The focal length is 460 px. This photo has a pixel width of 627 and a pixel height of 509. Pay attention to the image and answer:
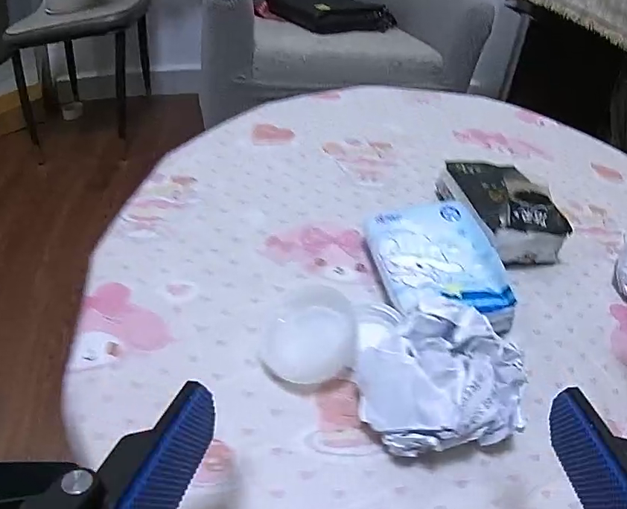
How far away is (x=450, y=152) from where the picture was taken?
0.321 metres

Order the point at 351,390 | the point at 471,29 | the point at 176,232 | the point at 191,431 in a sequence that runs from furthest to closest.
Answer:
the point at 471,29
the point at 176,232
the point at 351,390
the point at 191,431

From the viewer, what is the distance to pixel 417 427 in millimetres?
138

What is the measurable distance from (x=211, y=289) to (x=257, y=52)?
885 millimetres

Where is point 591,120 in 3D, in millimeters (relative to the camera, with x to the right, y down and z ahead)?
(1048, -527, 1465)

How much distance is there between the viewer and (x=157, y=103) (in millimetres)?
1549

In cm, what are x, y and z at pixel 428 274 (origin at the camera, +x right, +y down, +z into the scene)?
(5.1, 0.9, 19.7)

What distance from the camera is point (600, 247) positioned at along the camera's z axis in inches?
9.83

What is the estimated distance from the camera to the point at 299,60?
0.970 meters

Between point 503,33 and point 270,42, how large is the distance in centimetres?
91.9

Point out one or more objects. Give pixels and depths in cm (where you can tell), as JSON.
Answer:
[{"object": "crumpled paper ball", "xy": [443, 385], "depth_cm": 13.7}, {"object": "small clear plastic cup", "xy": [309, 344]}]

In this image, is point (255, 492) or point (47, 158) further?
point (47, 158)

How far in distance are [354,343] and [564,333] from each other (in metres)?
0.105

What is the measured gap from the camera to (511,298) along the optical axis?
0.189 metres

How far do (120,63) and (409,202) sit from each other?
1137 millimetres

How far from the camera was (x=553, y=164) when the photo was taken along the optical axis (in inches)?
12.85

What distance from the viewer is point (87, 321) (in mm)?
185

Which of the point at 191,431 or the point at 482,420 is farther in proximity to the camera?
the point at 482,420
